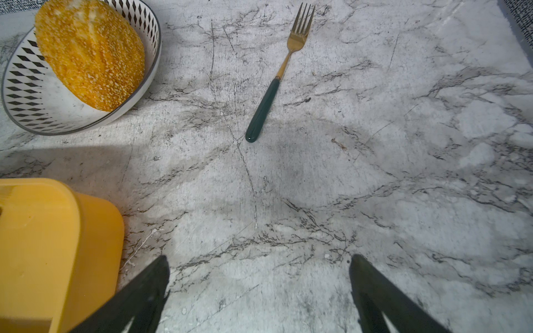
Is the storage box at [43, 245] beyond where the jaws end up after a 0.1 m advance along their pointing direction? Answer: no
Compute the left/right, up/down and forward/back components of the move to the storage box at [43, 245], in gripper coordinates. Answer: left by 239 mm, down by 81 mm, forward by 81 mm
